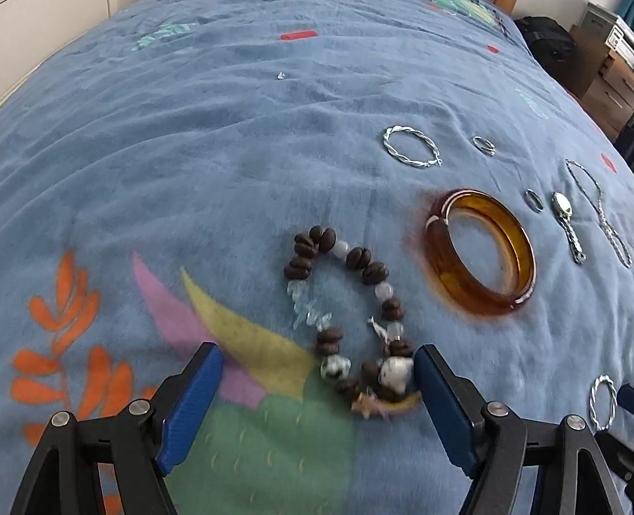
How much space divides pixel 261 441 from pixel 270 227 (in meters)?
0.09

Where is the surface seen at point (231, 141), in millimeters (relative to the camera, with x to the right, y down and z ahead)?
(-49, -67, 159)

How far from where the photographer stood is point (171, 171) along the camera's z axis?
5.61 inches

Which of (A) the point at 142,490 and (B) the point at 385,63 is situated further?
(B) the point at 385,63

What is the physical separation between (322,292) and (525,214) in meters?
0.16

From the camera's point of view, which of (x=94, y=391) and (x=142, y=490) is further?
(x=94, y=391)

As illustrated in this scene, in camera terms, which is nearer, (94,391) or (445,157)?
(94,391)

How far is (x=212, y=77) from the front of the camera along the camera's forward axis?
19.9 cm

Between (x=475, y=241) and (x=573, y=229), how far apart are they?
0.13 meters

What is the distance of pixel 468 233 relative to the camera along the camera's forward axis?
0.507 feet

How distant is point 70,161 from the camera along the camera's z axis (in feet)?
0.46

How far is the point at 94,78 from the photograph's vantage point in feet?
0.67

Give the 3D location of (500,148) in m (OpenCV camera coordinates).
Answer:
(0.155, -0.094, 0.208)

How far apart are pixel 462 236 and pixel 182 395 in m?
0.15

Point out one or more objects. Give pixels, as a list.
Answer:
- brown bead bracelet [345,305]
- amber bangle [481,253]

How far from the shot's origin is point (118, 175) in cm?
13.8

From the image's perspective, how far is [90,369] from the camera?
0.09 metres

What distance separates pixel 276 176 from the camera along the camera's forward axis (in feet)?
0.49
